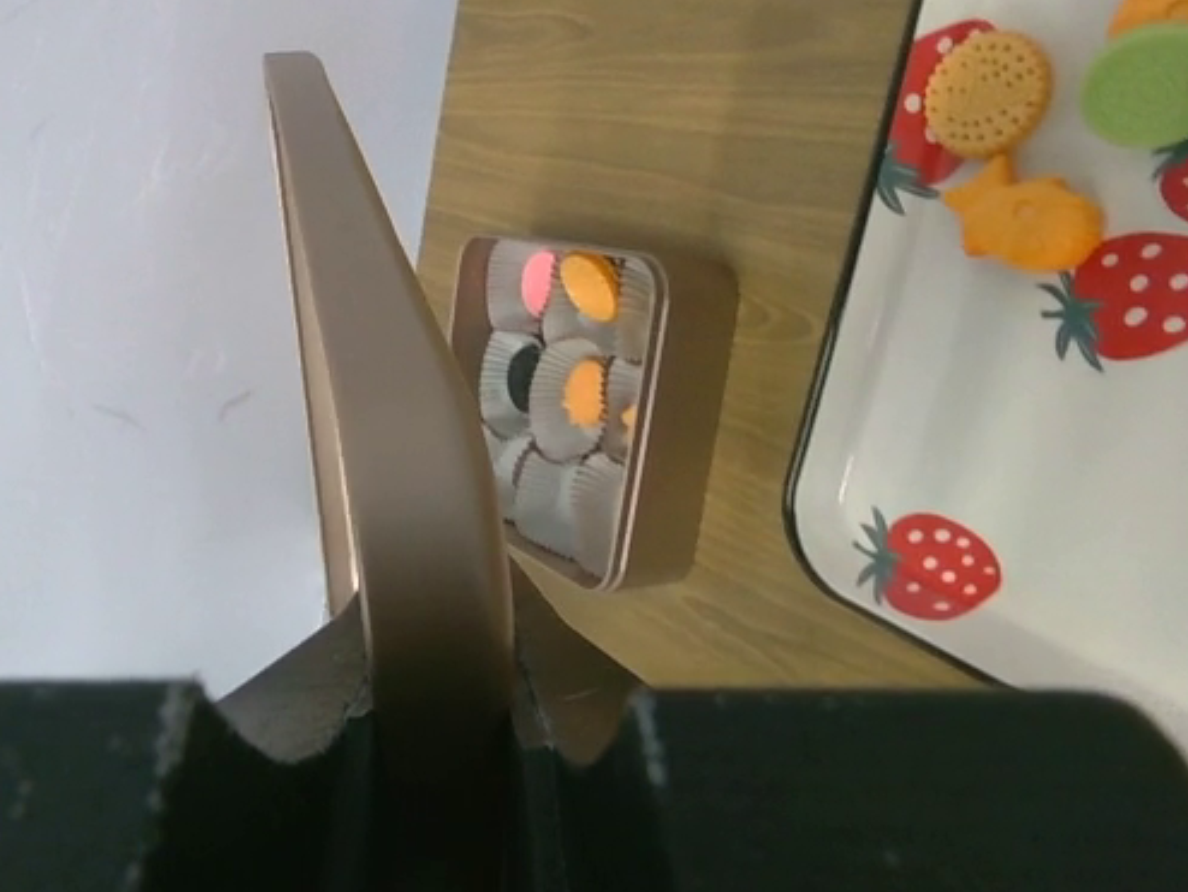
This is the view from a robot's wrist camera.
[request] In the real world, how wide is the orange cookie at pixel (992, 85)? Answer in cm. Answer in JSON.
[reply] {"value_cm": 4.7}
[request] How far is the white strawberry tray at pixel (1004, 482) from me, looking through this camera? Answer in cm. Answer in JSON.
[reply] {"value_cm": 37.7}
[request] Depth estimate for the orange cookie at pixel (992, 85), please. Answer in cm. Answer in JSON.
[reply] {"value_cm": 36.5}
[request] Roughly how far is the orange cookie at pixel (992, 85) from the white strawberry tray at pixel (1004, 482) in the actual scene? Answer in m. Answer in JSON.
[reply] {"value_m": 0.157}
